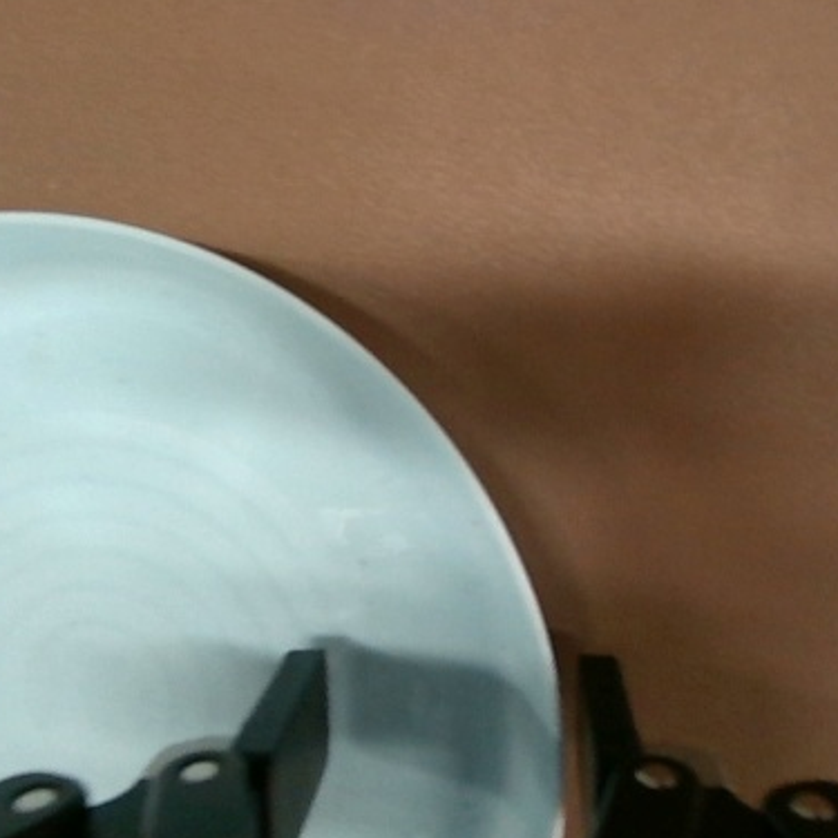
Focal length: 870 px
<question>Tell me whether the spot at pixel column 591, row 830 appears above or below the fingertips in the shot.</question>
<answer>below</answer>
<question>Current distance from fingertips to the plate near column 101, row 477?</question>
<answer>3 in</answer>
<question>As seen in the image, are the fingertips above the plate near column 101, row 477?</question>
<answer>no</answer>
